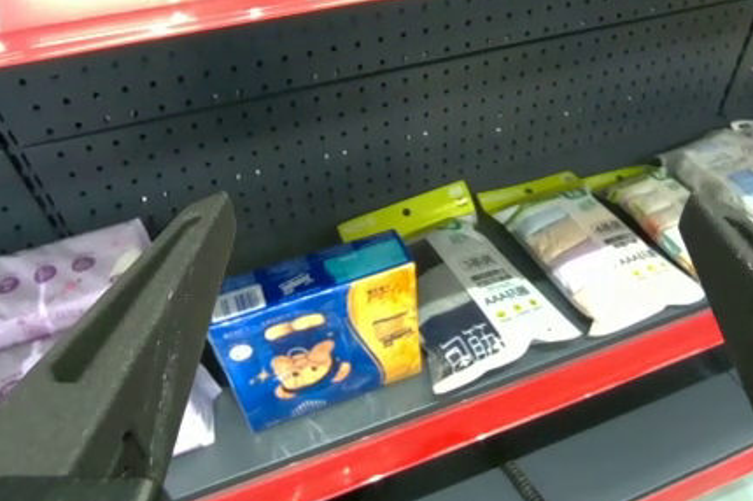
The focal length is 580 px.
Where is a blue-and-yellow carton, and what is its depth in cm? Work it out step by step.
Pixel: (310, 340)
Edges: (220, 364), (415, 295)
Size in the image = sqrt((415 - 220)^2 + (364 - 295)^2) = 207 px
True size: about 15.7 cm
Distance = focal length * true size / size in the image = 580 * 15.7 / 207 = 44.0 cm
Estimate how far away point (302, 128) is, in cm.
58.3
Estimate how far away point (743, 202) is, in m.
0.607
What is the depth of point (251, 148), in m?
0.575
